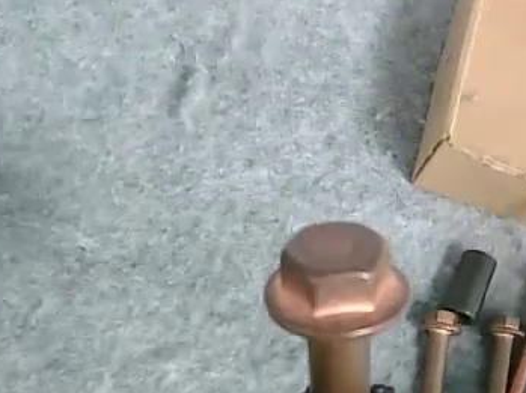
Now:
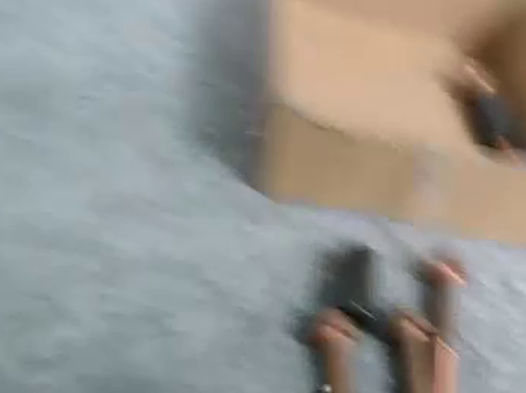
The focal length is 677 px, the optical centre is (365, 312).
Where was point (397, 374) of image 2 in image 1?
[484, 362]
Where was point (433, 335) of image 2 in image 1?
[521, 339]
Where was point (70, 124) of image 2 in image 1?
[268, 102]
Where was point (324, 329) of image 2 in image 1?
[434, 317]
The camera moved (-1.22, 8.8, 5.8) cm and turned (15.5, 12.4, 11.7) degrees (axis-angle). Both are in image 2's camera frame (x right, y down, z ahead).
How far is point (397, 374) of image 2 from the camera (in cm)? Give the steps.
Same point in image 1: (484, 362)
Lens distortion: small
Corrected for the turn = (484, 362) rotated by (-15.5, -12.4, -11.7) degrees = (366, 540)
Shift in y = 540 - 374 = 166 px
Pixels from centre = 540 - 312 = 228 px
Depth = (focal length * move down - pixels from centre * move ahead) / shift = (677 * 8.8 - 228 * 5.8) / 166 = (5957.6 - 1322.4) / 166 = 4635.2 / 166 = 27.9 cm
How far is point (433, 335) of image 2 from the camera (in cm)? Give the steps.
Same point in image 1: (521, 339)
Lens distortion: small
Corrected for the turn = (521, 339) rotated by (-15.5, -12.4, -11.7) degrees = (397, 507)
Shift in y = 507 - 335 = 172 px
Pixels from centre = 507 - 312 = 195 px
Depth = (focal length * move down - pixels from centre * move ahead) / shift = (677 * 8.8 - 195 * 5.8) / 172 = (5957.6 - 1131) / 172 = 4826.6 / 172 = 28.1 cm
